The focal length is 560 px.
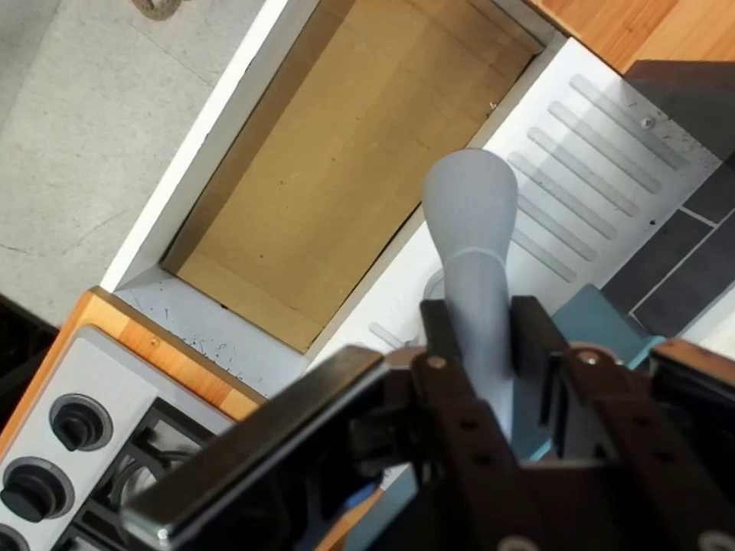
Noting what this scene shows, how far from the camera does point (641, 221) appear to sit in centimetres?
34.6

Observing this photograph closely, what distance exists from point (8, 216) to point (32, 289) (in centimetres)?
14.1

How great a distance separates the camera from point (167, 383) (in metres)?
0.412

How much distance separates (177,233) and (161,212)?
82 millimetres

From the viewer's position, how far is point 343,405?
10.9 cm

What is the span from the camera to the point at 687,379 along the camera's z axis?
0.370 feet

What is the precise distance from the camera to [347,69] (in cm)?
42.4

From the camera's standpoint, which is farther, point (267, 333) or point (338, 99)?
point (267, 333)

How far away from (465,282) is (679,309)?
169 mm

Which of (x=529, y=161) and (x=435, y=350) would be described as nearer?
(x=435, y=350)

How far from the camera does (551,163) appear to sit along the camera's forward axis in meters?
0.342

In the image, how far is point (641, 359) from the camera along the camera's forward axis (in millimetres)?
195

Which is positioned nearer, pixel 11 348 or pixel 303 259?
pixel 303 259

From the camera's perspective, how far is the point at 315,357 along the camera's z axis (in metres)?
0.412

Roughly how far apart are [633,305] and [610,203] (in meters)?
0.070

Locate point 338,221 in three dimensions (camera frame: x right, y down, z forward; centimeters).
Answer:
(-2.3, -4.5, 46.6)

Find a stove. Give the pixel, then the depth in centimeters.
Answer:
[71,459], 43.9 centimeters

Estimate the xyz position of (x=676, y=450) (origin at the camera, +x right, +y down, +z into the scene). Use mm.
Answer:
(50, 28, 88)
